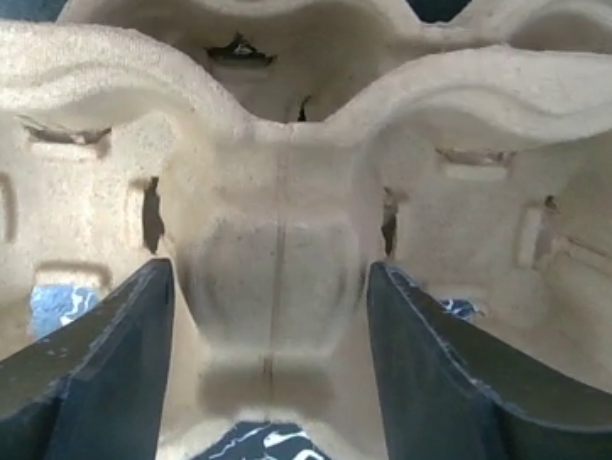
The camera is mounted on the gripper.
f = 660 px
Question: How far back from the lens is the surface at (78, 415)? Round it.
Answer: 8 centimetres.

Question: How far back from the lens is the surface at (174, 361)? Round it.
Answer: 15 centimetres.

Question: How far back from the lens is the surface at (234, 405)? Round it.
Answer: 14 centimetres.

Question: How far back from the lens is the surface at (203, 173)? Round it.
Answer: 13 centimetres.

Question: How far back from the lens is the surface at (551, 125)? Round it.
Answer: 13 centimetres.

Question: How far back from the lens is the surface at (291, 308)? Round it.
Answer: 14 centimetres.

